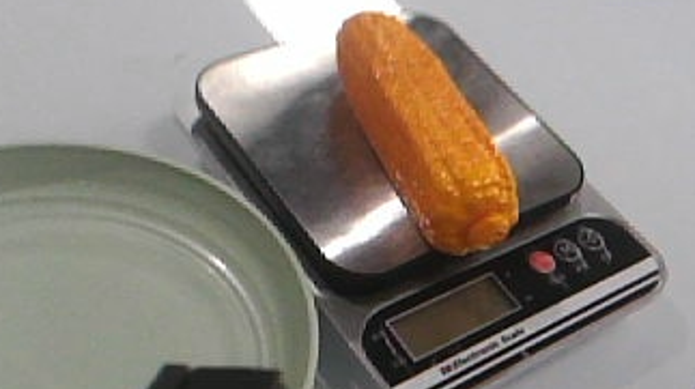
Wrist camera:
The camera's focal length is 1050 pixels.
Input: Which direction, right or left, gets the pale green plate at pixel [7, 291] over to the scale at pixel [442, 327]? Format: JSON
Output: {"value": "right"}
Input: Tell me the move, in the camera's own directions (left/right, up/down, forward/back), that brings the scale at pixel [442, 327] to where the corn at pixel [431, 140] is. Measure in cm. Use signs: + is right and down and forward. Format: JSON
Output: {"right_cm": -0.4, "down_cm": -7.4, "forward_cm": -0.1}
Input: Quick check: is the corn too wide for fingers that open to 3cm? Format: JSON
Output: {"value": true}
